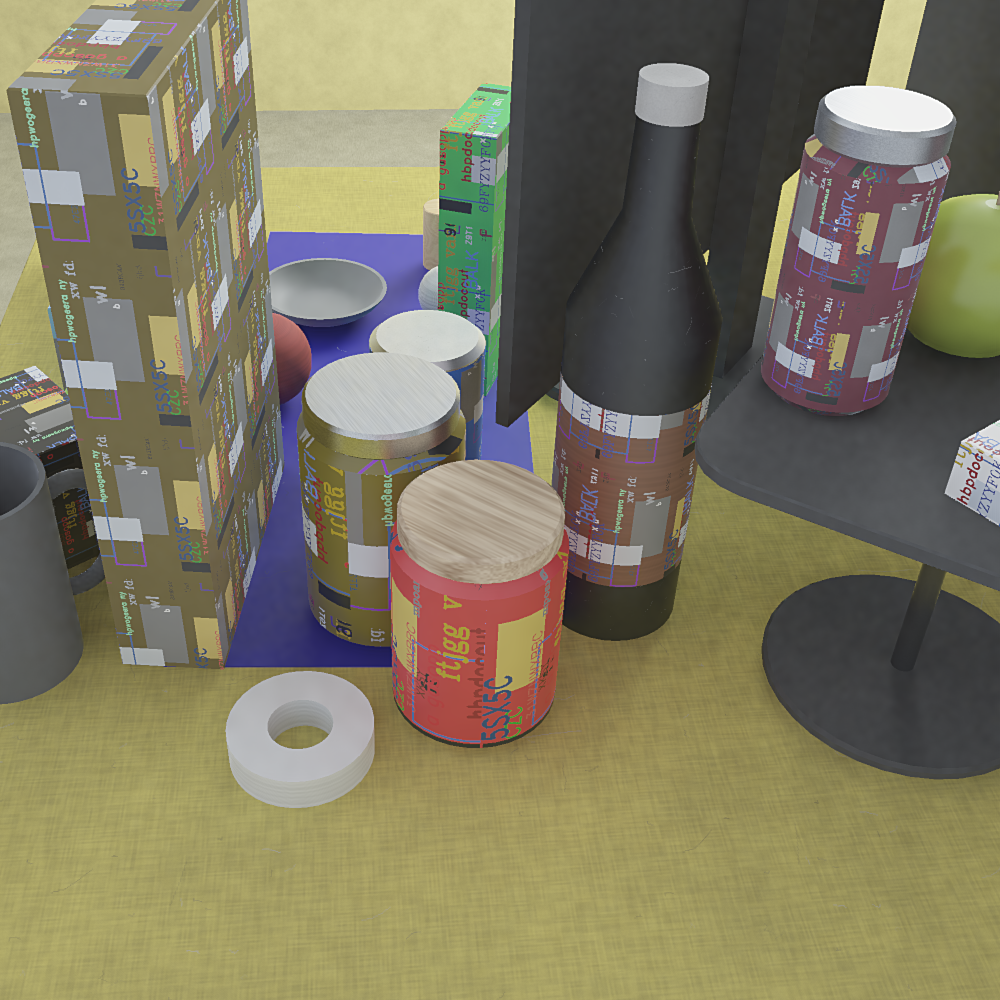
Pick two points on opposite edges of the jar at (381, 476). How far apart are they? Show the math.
Real size: about 15.6 cm
Edge pixels: (381, 353), (381, 646)
Apparent size = 646 - 353 = 293 px
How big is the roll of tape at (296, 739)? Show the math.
Real size: about 7.1 cm
Edge pixels: (226, 739), (374, 739)
Apparent size = 374 - 226 = 148 px
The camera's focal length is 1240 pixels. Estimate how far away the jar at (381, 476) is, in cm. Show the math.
Depth = focal length * real size / apparent size = 1240 * 15.6 / 293 = 66.0 cm
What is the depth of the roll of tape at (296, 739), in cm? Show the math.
Depth = focal length * real size / apparent size = 1240 * 7.1 / 148 = 59.5 cm
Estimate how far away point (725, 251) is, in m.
0.84
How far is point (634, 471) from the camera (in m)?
0.62
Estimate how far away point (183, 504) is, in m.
0.59
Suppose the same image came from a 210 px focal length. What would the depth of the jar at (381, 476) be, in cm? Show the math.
Depth = focal length * real size / apparent size = 210 * 15.6 / 293 = 11.2 cm
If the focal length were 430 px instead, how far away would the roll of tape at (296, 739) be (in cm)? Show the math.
Depth = focal length * real size / apparent size = 430 * 7.1 / 148 = 20.6 cm
